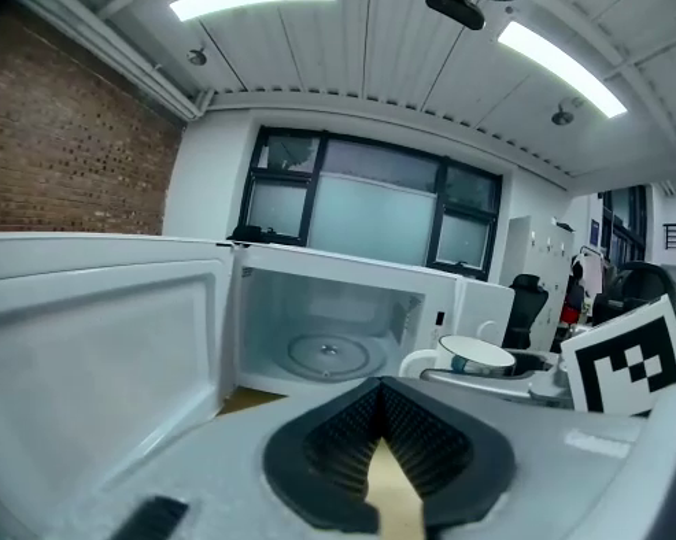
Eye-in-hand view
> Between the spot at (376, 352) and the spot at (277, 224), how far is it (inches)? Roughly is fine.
I'd say 99 inches.
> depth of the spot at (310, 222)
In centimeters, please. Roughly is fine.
262 centimeters or so.
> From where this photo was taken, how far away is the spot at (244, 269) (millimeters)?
307 millimeters or so.
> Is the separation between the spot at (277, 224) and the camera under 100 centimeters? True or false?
False.
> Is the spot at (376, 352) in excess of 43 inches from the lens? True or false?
False.
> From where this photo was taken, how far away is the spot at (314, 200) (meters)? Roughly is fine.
About 2.60 meters.
